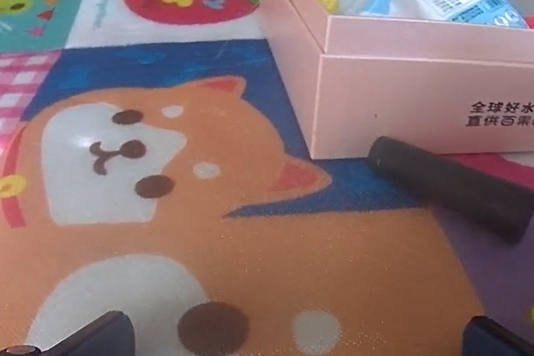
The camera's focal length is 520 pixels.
Side to side, the width of the black cylinder at (499, 205) is about 1.9 centimetres.
The segment joining the black cylinder at (499, 205) and the pink box at (445, 88) has a length of 6.1 centimetres.
Of the black cylinder at (499, 205) and the pink box, the one sitting further away is the pink box.
